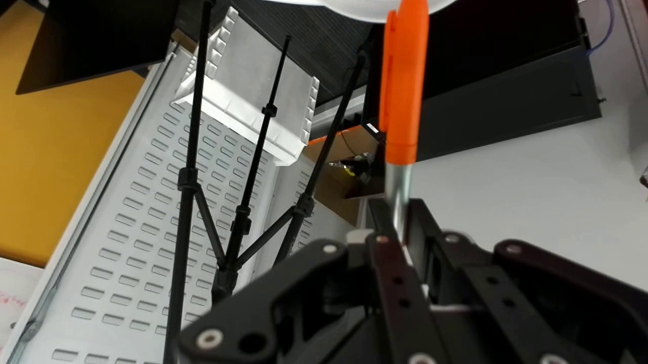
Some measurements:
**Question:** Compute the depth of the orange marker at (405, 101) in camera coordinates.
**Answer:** around 14.8 centimetres

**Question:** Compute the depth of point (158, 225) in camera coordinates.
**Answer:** around 107.5 centimetres

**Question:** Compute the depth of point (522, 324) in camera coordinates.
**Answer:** around 8.0 centimetres

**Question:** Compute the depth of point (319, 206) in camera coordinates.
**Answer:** around 158.1 centimetres

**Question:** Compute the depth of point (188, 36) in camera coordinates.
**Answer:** around 120.9 centimetres

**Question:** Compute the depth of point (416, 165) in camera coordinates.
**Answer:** around 108.9 centimetres

